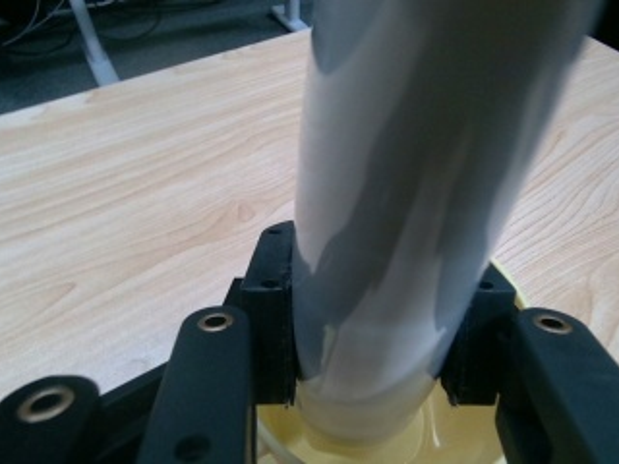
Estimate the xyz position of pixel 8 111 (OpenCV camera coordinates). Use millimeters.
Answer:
(-945, -380, 1317)

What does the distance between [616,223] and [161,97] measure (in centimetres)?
34.6

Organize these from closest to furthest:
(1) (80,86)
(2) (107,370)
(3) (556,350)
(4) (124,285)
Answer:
(3) (556,350)
(2) (107,370)
(4) (124,285)
(1) (80,86)

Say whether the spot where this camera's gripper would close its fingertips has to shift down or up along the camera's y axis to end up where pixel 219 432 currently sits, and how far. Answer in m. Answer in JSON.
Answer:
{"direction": "down", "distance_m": 0.017}

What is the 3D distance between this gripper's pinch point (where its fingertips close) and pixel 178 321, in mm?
143

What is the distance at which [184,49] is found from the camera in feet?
5.150

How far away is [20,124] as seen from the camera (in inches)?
12.15

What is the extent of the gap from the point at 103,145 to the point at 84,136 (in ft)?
0.061

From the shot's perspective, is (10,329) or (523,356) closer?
(523,356)

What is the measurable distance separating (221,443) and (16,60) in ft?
6.110

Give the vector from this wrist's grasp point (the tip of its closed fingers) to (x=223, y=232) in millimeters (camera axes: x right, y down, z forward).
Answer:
(-65, -6, 146)

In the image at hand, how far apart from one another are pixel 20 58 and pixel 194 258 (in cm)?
168.1

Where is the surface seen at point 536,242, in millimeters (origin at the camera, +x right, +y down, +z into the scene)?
(146, 7, 265)

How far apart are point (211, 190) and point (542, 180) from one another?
23.5 centimetres

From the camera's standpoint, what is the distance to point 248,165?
0.295 m

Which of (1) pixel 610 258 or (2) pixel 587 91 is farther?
(2) pixel 587 91

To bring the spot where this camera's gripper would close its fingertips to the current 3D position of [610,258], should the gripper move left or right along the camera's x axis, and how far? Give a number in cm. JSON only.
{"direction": "right", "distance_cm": 17.8}

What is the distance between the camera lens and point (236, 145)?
306mm

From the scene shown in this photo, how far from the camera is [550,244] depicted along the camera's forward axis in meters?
0.264

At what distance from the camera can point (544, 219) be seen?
0.910 ft

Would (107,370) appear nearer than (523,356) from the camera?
No

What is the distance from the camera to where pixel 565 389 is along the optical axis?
55 mm

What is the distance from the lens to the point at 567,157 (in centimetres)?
31.6

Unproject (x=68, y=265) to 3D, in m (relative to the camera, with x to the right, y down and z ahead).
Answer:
(-0.137, 0.019, 0.240)

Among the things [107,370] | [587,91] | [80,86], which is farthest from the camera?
[80,86]

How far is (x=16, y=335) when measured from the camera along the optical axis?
0.213 metres

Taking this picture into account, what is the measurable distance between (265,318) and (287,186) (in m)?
0.214
